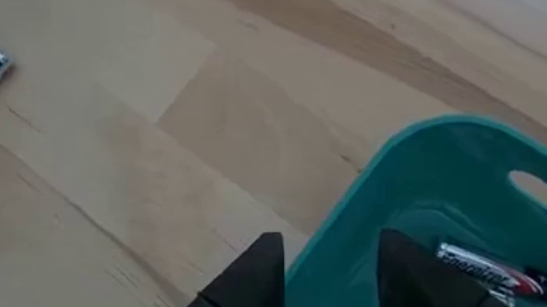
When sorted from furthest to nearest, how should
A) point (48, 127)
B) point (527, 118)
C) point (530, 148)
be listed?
point (48, 127)
point (527, 118)
point (530, 148)

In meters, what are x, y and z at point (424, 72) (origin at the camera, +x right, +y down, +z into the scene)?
(0.064, -0.034, 0.210)

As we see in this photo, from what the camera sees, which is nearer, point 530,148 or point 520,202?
point 530,148

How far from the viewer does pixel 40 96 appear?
0.227 metres

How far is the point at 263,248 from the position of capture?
0.301 feet

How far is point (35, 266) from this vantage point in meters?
0.205

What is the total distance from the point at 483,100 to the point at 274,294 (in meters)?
0.160

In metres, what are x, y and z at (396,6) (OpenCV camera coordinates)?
(0.054, -0.065, 0.221)

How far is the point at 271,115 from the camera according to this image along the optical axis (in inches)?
8.36

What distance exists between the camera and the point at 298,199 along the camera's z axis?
7.89 inches

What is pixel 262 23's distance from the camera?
225 mm

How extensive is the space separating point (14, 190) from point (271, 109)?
4.60 inches

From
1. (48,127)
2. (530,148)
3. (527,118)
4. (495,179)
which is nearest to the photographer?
(530,148)

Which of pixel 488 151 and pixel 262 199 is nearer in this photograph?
pixel 488 151

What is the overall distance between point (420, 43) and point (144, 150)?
127 mm

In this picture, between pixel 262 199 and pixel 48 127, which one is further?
pixel 48 127

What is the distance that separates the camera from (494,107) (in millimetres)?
202

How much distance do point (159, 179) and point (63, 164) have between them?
45mm

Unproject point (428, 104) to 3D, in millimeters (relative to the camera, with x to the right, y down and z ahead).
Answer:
(64, -20, 206)

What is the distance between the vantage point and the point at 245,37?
225mm

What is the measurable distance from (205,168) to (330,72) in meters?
0.067

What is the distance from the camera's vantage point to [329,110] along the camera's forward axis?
210 millimetres
